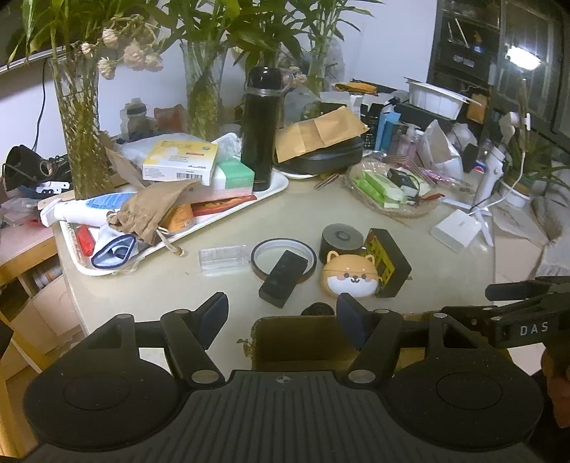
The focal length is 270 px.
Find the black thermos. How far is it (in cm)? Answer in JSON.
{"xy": [259, 128], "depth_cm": 44.7}
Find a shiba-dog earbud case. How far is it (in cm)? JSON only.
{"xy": [350, 275], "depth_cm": 29.1}
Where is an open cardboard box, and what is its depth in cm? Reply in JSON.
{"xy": [302, 341], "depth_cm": 21.7}
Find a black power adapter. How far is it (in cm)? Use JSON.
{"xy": [387, 261], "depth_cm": 30.6}
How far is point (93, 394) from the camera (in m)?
0.043
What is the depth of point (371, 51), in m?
1.187
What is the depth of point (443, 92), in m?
0.678
